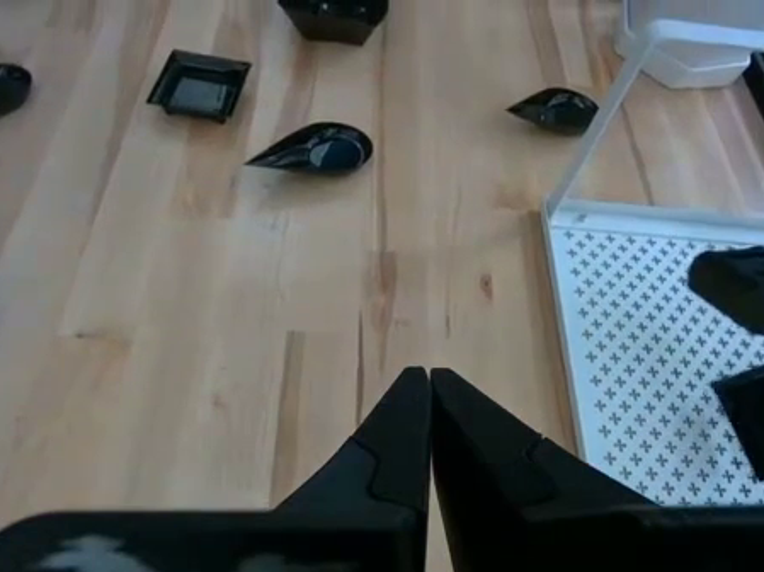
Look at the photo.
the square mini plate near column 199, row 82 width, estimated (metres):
0.060
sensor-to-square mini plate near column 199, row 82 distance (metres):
0.418
